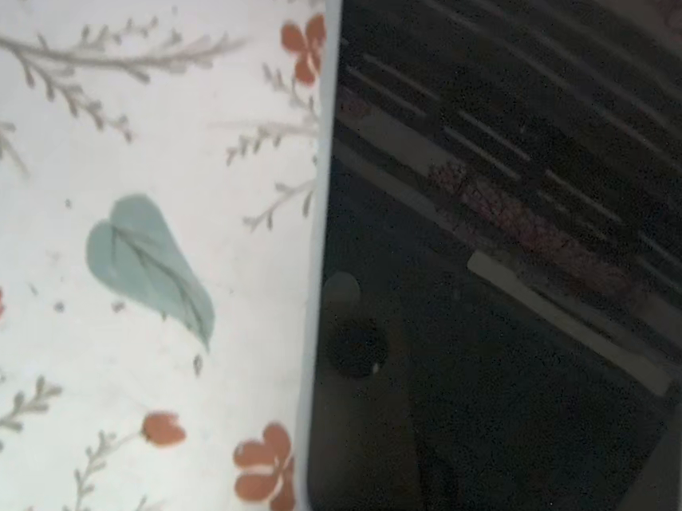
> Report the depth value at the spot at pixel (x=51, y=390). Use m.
0.109 m.
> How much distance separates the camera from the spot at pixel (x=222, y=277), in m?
0.111 m.
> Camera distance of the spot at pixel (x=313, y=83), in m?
0.118 m.
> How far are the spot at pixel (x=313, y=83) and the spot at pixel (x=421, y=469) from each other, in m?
0.077 m.
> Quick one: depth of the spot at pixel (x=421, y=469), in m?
0.098 m.
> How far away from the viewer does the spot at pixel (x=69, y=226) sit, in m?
0.114 m.
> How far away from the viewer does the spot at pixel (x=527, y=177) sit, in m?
0.105 m.
